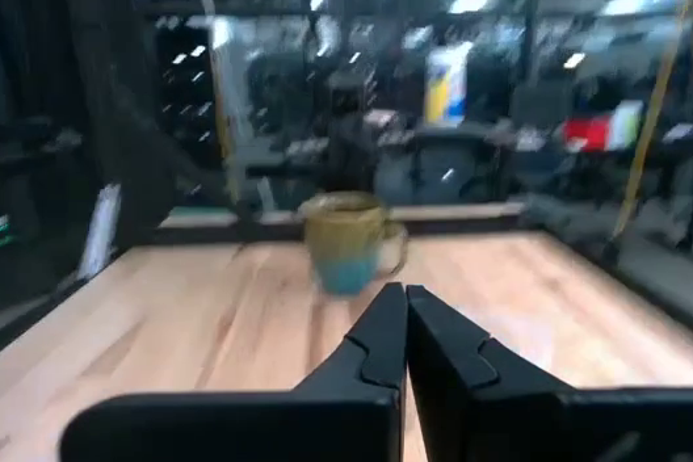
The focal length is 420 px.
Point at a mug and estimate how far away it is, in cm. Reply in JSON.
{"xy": [349, 226], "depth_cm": 49.6}
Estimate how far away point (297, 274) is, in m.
0.622
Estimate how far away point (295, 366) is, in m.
0.411
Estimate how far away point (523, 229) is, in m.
0.798
